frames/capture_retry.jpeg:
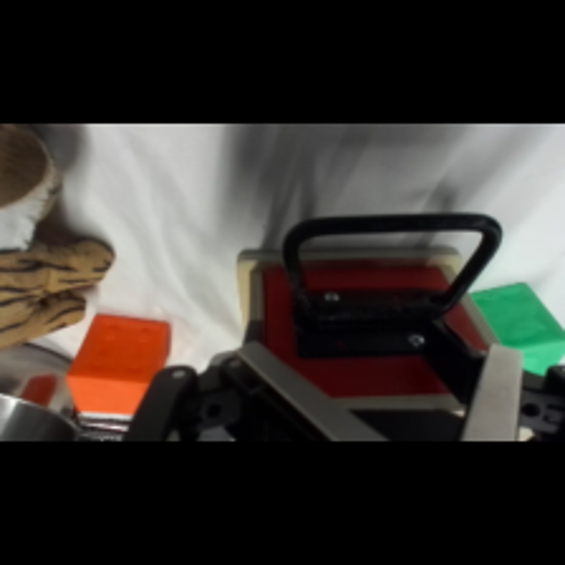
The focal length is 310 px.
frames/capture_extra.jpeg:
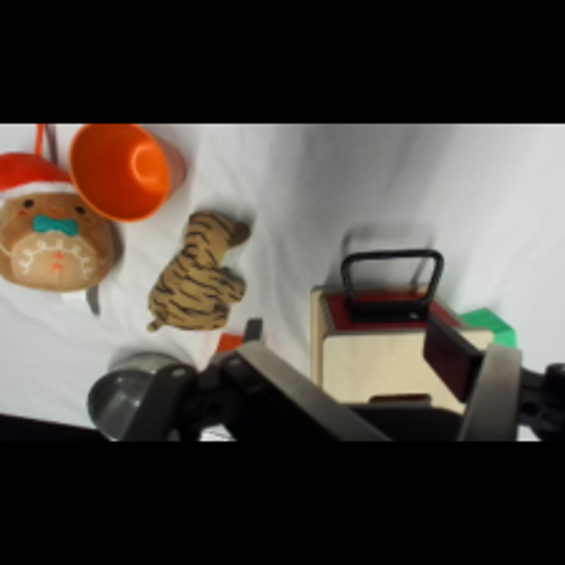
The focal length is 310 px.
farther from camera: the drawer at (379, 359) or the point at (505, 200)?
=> The point at (505, 200)
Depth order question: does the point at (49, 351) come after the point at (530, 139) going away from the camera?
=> Yes
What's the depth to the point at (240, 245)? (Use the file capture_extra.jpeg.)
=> 29.8 cm
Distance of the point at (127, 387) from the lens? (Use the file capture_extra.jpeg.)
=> 40.8 cm
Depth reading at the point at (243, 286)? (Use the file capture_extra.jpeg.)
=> 35.5 cm
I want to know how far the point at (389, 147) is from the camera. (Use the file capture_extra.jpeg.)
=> 30.7 cm
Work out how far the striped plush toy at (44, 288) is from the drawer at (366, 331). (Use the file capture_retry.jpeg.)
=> 16.8 cm
